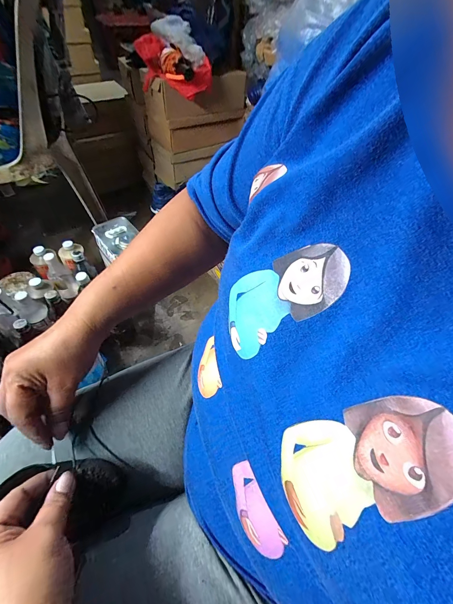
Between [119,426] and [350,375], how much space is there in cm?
26.3

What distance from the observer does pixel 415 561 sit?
0.099 metres

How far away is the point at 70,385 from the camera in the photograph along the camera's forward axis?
0.269 metres

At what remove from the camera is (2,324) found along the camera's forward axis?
715 mm

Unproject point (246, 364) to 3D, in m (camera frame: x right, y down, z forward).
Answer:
(0.013, 0.040, 0.179)

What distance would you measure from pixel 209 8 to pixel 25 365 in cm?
114.8

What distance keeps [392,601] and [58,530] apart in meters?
0.217

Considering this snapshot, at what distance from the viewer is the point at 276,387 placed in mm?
161

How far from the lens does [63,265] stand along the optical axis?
87.1 cm

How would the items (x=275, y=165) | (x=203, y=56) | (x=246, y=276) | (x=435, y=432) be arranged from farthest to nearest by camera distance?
(x=203, y=56) → (x=275, y=165) → (x=246, y=276) → (x=435, y=432)

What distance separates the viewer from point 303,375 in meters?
0.153

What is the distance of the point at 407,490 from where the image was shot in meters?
0.107

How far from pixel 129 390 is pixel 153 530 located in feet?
0.450

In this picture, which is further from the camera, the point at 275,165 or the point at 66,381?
the point at 66,381

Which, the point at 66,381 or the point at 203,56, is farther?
the point at 203,56

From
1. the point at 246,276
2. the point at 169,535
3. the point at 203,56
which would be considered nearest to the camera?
the point at 246,276

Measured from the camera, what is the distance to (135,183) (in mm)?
1376

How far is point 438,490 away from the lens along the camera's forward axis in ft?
0.336

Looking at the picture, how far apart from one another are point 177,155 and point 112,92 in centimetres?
43.7

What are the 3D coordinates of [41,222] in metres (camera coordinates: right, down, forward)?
(-0.739, -0.318, 1.118)

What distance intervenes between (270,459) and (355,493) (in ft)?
0.169

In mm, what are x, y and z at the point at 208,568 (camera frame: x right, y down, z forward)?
(-15, 225, 236)

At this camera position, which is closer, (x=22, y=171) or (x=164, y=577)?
(x=164, y=577)
